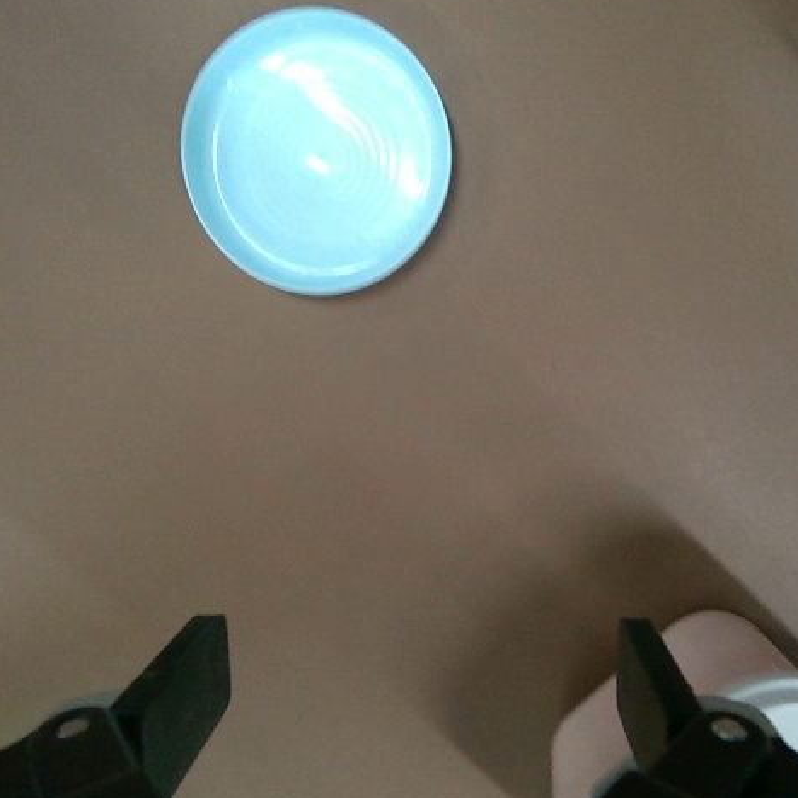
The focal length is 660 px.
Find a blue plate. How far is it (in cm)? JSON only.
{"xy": [318, 150], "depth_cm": 46.0}
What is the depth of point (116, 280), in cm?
48.3
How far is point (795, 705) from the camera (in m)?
0.358
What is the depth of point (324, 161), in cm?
46.1
